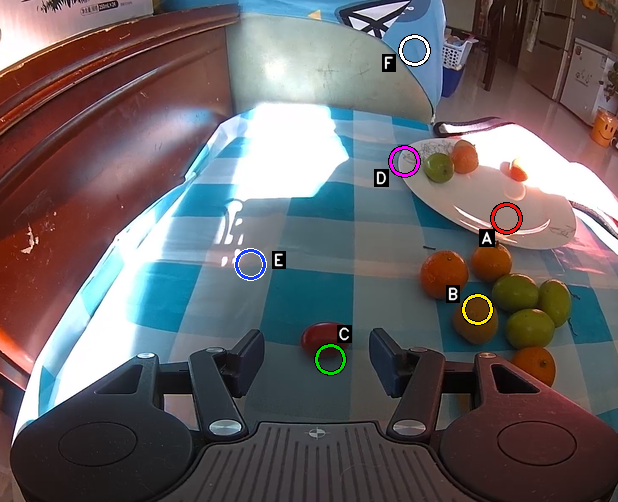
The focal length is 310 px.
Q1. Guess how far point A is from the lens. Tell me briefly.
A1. Around 25.2 centimeters.

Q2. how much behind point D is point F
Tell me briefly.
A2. It's 5.0 centimeters farther away.

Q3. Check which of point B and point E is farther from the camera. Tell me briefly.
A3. My answer is point E.

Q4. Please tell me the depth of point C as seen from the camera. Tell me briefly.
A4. Around 17.0 centimeters.

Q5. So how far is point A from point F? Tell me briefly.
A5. It comes to 26.9 centimeters.

